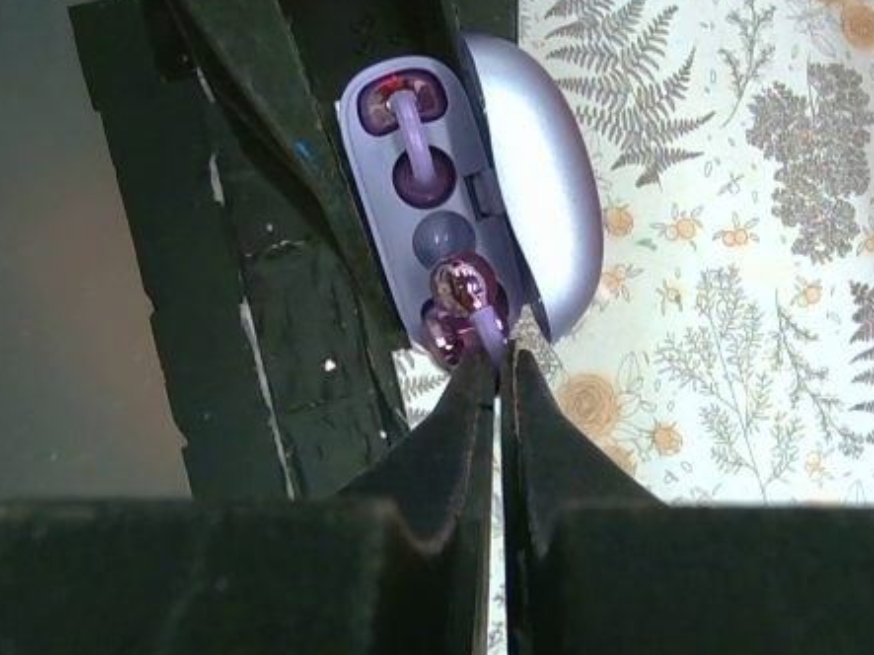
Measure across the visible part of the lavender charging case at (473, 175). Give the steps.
True size ≈ 5.5 cm
Edge pixels: (437, 61), (518, 315)
Apparent size = √((518 − 437)² + (315 − 61)²) = 267 px
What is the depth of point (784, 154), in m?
0.501
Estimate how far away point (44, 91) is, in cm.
45.2
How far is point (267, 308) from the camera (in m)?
0.462
